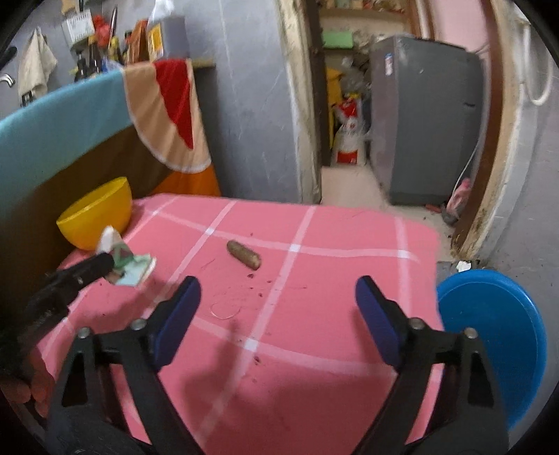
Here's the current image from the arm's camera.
Estimate the camera's range to the spot at x=325, y=140. No need to be exact.
1334 mm.
Find the real distance, not the image one, between the spot at x=128, y=121 and the spot at x=172, y=53. No need to be exact.
206 mm.
Can you estimate how far the spot at x=376, y=188 is from the spot at x=238, y=175? No need to be exact.
844 mm.
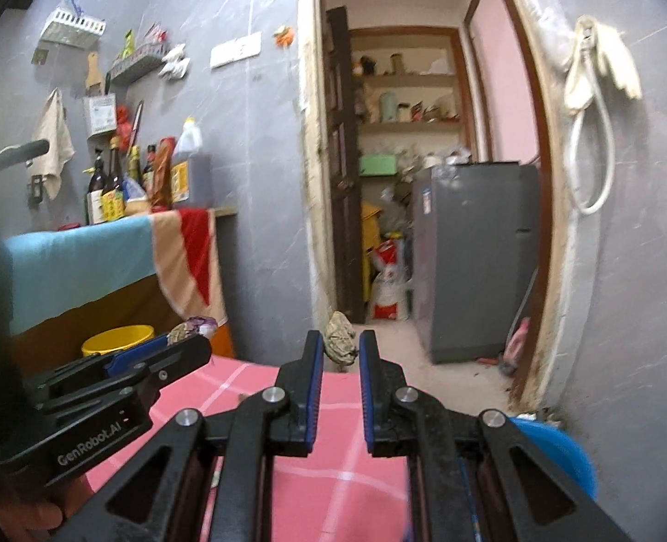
Estimate the camera's range to the spot at x=186, y=54. No need to be exact.
638 mm.
Find the real distance, not the image one, between the spot at x=457, y=263 and the spot at x=293, y=509. No need to be exact.
1006 mm.
Can you estimate how far the spot at x=186, y=54 is from the spot at x=461, y=57? No need to be exact.
1769 mm.
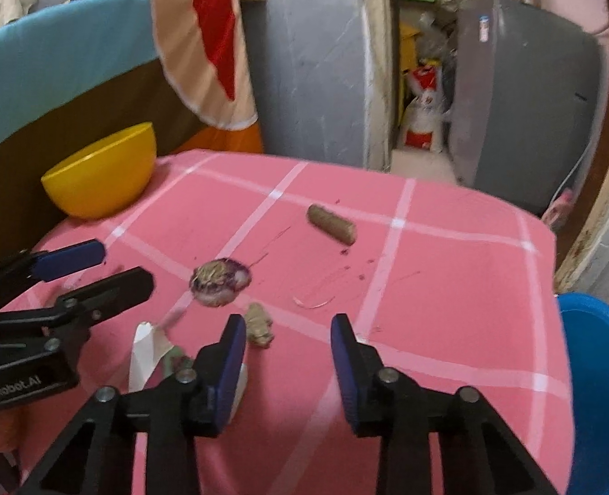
Estimate the camera's range to the spot at x=73, y=200. No need to be exact.
184 mm.
Find the real distance, not the image one, between the spot at x=276, y=238 and the spot at x=351, y=103. No need to be exact.
478 mm.
Can you estimate how far the spot at x=52, y=263 is from the spot at x=503, y=337? No need to be exact.
268 mm.
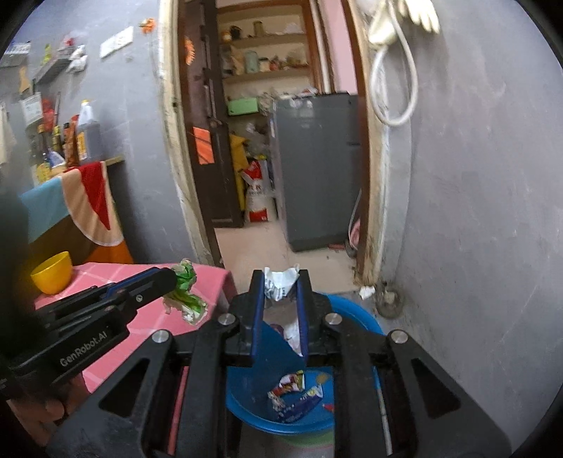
Estimate the camera's range to the spot at x=256, y=47. No need to be exact.
1484 mm.
Find the real distance, not the image one, between the spot at x=213, y=100 and the spot at x=242, y=121. No need to be exact.
356 mm.
Can you estimate how far the spot at x=413, y=62 is from the spot at x=242, y=356? No need to be exact.
730 mm.
